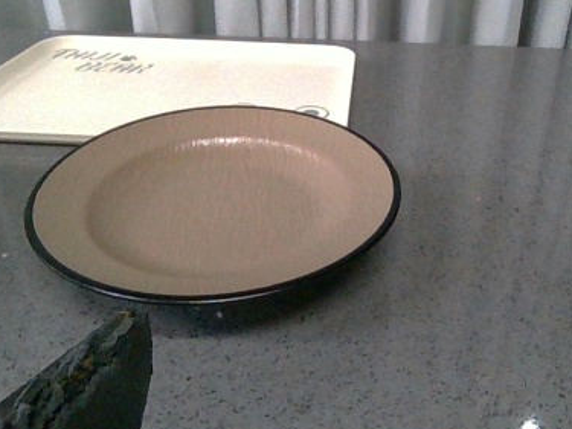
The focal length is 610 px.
At what distance from the camera does the cream tray at (139,81) appear in inches?
25.6
what depth is the point at (269,147) at
I need it in inches.
17.4
depth from camera for the beige plate at (215,200)
I need it in inches.
16.1
which is deeper the point at (165,92) or the point at (293,17)
point at (293,17)
what is distance of the point at (287,54) to the camera
I need it in inches.
27.7
I'd like the distance from the camera to the point at (180,394). I need it in inches.
11.7
Need the farther of the point at (267,380) and the point at (472,48) from the camera.
point at (472,48)
